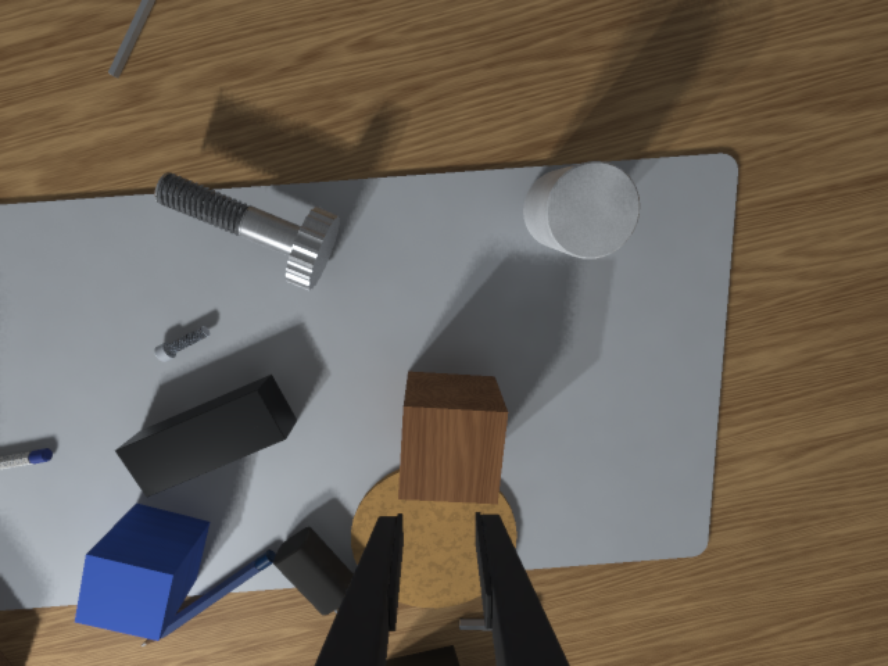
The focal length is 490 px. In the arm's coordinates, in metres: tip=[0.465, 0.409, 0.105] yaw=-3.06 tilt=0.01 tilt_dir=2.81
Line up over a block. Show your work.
Block: pixel (208, 436)
Where the gripper would land: (436, 424)
Gap right in the image ≈ -0.117 m
Gap up in the image ≈ -0.017 m
Image right, in the arm's axes = (cos(yaw), sin(yaw)) = (cos(-3.06), sin(-3.06)) = (-0.997, -0.082)
Image up, in the arm's axes = (-sin(yaw), cos(yaw)) = (0.082, -0.997)
Move = gap right * image right + gap up * image up = -0.117 * (-0.997, -0.082) + (-0.017) * (0.082, -0.997) = (0.115, 0.027) m
Target = tip + move = (0.465, 0.409) + (0.115, 0.027) = (0.580, 0.436) m
Length of the move = sqrt(0.115^2 + 0.027^2) = 0.118 m
Already lined up (within 0.02 m)? 0.118 >= 0.02, so no
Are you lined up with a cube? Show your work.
Cube: pixel (451, 439)
Where the gripper would land: (436, 424)
Gap right in the image ≈ 0.006 m
Gap up in the image ≈ -0.008 m
Image right, in the arm's axes = (cos(yaw), sin(yaw)) = (cos(-3.06), sin(-3.06)) = (-0.997, -0.082)
Image up, in the arm's axes = (-sin(yaw), cos(yaw)) = (0.082, -0.997)
Move = gap right * image right + gap up * image up = 0.006 * (-0.997, -0.082) + (-0.008) * (0.082, -0.997) = (-0.007, 0.007) m
Target = tip + move = (0.465, 0.409) + (-0.007, 0.007) = (0.458, 0.416) m
Length of the move = sqrt((-0.007)^2 + 0.007^2) = 0.010 m
Lined up (within 0.02 m)? 0.010 < 0.02, so yes
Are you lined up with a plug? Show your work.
Plug: pixel (314, 570)
Where the gripper would land: (436, 424)
Gap right in the image ≈ -0.071 m
Gap up in the image ≈ -0.103 m
Image right, in the arm's axes = (cos(yaw), sin(yaw)) = (cos(-3.06), sin(-3.06)) = (-0.997, -0.082)
Image up, in the arm's axes = (-sin(yaw), cos(yaw)) = (0.082, -0.997)
Move = gap right * image right + gap up * image up = -0.071 * (-0.997, -0.082) + (-0.103) * (0.082, -0.997) = (0.062, 0.109) m
Target = tip + move = (0.465, 0.409) + (0.062, 0.109) = (0.527, 0.518) m
Length of the move = sqrt(0.062^2 + 0.109^2) = 0.125 m
Lined up (within 0.02 m)? 0.125 >= 0.02, so no
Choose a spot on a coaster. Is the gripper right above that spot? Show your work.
Coaster: pixel (429, 543)
Where the gripper would land: (436, 424)
Gap right in the image ≈ -0.005 m
Gap up in the image ≈ -0.099 m
Image right, in the arm's axes = (cos(yaw), sin(yaw)) = (cos(-3.06), sin(-3.06)) = (-0.997, -0.082)
Image up, in the arm's axes = (-sin(yaw), cos(yaw)) = (0.082, -0.997)
Move = gap right * image right + gap up * image up = -0.005 * (-0.997, -0.082) + (-0.099) * (0.082, -0.997) = (-0.003, 0.099) m
Target = tip + move = (0.465, 0.409) + (-0.003, 0.099) = (0.462, 0.508) m
Length of the move = sqrt((-0.003)^2 + 0.099^2) = 0.099 m
Lined up (within 0.02 m)? 0.099 >= 0.02, so no
